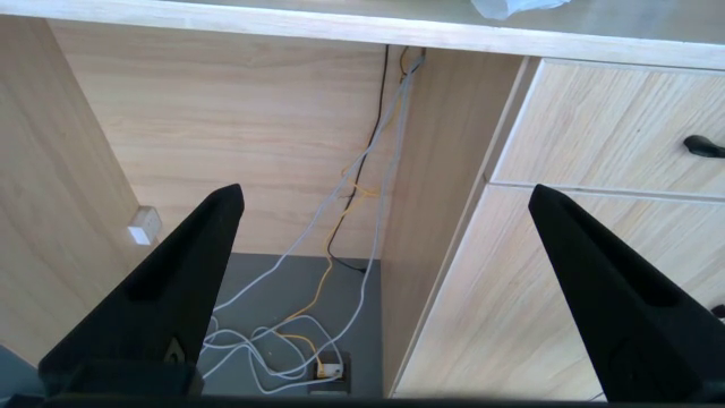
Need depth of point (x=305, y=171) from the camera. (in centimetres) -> 102.1 cm
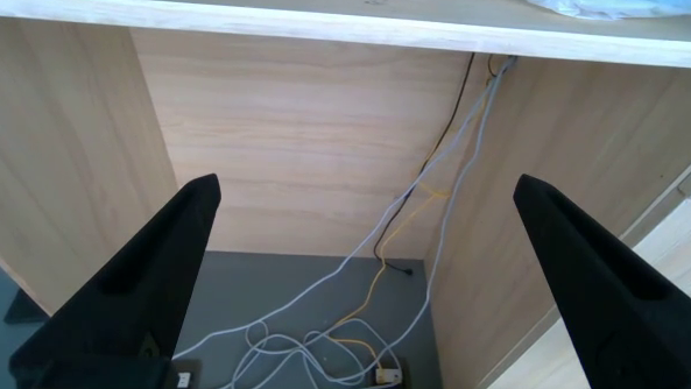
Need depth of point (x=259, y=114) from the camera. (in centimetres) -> 90.7 cm
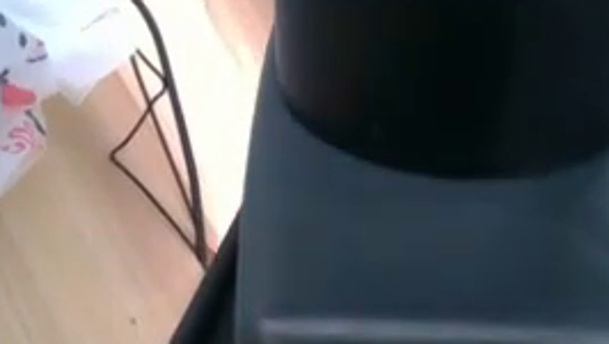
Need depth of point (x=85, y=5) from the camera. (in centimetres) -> 36.8 cm
